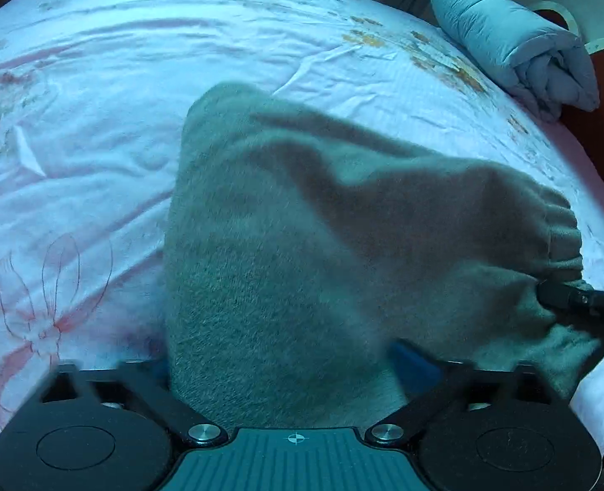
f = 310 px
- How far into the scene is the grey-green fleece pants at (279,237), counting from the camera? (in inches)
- I'd estimate 5 in.
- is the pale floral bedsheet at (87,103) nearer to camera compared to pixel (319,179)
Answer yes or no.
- No.
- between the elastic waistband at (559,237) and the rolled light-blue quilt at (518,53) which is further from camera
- It would be the rolled light-blue quilt.
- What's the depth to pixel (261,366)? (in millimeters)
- Its depth is about 100 mm.
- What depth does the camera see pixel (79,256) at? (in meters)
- I'd estimate 0.13 m.
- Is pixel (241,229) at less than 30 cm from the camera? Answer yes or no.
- Yes.
